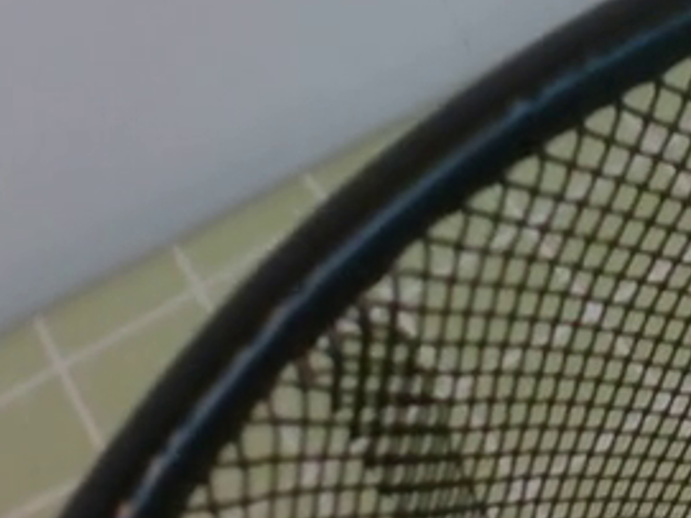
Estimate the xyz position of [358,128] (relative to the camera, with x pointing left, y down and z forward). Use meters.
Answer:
(-0.004, -0.044, 0.520)

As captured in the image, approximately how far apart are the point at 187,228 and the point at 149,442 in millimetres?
385

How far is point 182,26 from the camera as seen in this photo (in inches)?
18.07

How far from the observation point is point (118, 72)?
461mm

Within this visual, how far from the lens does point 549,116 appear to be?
143mm

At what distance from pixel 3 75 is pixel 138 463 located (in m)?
0.326

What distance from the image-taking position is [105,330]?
1.651 ft

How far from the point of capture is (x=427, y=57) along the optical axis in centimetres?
51.2

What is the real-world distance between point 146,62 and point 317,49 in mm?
56

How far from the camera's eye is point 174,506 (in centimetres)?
13.6

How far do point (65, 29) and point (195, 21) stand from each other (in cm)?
3.8

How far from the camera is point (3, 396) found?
1.634 feet

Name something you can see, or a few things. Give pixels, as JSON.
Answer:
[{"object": "black mesh wall", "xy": [450, 445]}]

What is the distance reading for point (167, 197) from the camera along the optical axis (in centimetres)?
50.5

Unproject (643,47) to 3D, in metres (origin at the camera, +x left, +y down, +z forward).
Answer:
(-0.028, -0.020, 0.144)

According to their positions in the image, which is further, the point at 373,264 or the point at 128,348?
the point at 128,348
